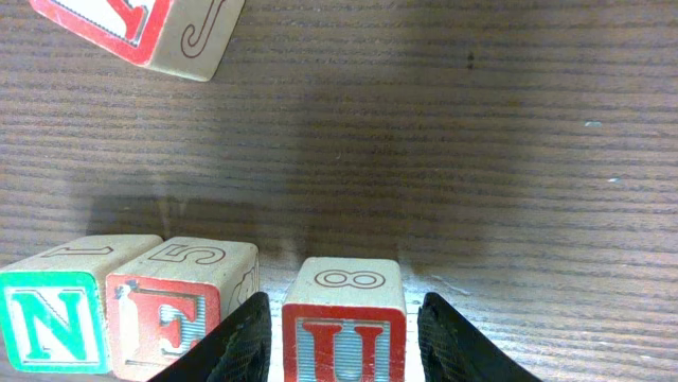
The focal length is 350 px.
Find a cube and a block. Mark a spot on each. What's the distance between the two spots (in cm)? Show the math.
Cube: pixel (175, 291), depth ~ 8.5 cm
Block: pixel (344, 312), depth ~ 8.1 cm
Gap across the image ~ 4.2 cm
Depth gap = 8.5 - 8.1 = 0.4 cm
Distance = sqrt(gap across the image**2 + depth gap**2) = sqrt(4.2**2 + 0.4**2) = 4.2 cm
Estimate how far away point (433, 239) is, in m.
0.11
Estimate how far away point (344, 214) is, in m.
0.11
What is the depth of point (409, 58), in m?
0.10
